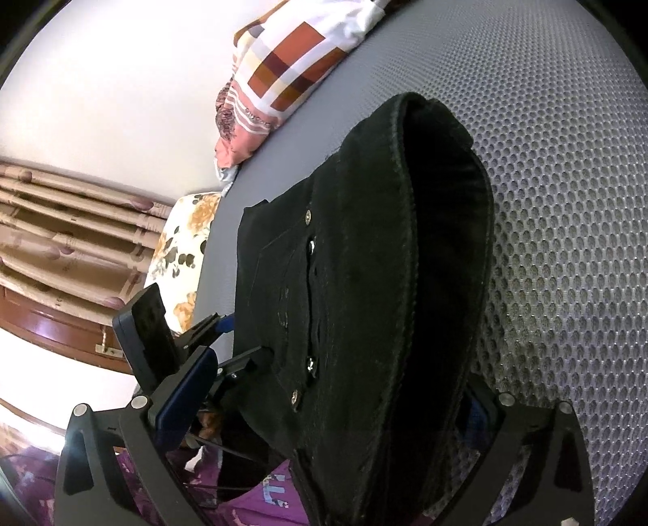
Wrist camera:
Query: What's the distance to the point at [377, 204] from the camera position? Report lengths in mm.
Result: 70 millimetres
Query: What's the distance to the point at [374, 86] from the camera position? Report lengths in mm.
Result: 210 millimetres
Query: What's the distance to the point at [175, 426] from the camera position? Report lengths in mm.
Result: 63 millimetres
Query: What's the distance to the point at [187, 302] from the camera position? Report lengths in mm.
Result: 812 millimetres
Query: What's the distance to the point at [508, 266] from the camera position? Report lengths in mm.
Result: 90 millimetres
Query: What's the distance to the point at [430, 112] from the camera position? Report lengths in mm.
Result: 66 millimetres
